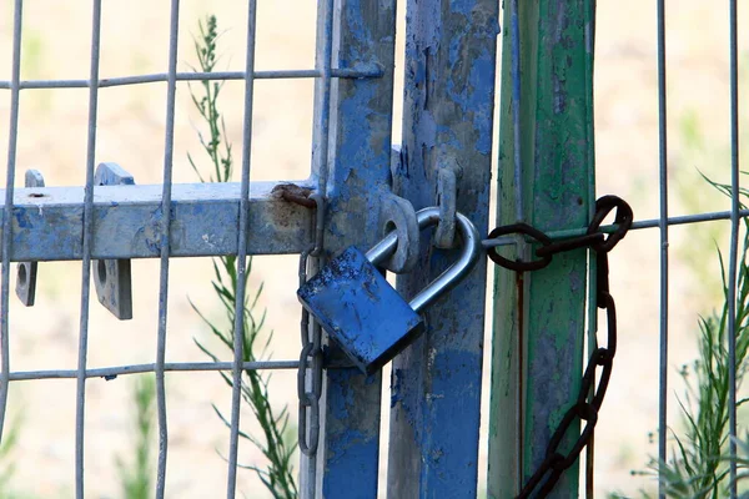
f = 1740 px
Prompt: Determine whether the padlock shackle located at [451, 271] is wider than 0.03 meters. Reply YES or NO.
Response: YES

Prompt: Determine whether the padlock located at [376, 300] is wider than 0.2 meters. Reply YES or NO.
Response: NO

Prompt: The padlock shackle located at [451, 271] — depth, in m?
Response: 1.128

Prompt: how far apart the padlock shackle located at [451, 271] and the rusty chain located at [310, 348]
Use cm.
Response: 10.6

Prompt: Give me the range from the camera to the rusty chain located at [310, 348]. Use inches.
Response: 44.8

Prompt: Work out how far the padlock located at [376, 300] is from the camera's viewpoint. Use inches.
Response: 43.2

